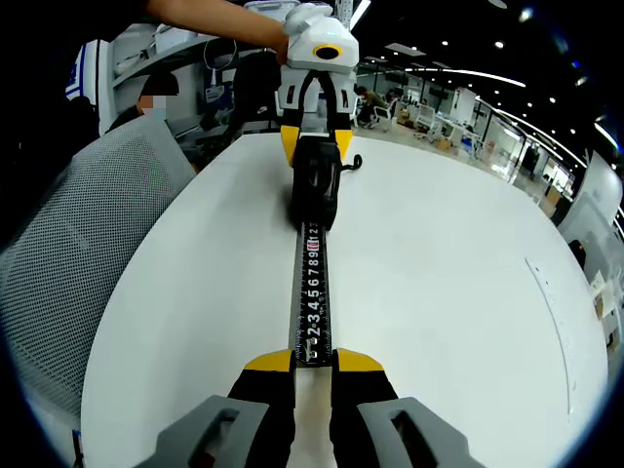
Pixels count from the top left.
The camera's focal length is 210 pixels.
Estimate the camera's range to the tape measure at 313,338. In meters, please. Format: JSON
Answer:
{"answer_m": 0.12}
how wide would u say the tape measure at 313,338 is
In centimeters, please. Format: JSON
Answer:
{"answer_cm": 2}
